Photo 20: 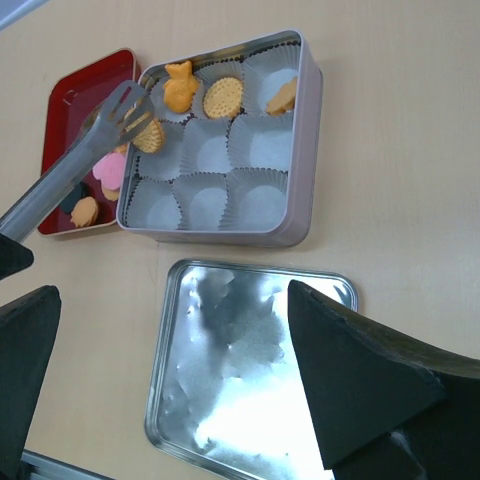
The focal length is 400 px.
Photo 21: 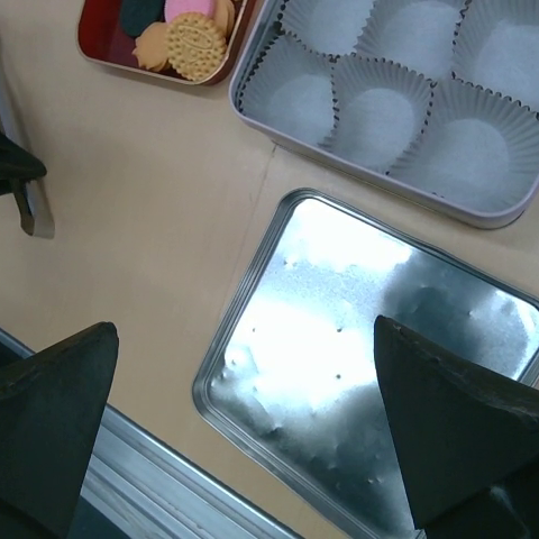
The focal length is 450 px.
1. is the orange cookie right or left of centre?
left
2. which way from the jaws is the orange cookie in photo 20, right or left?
left
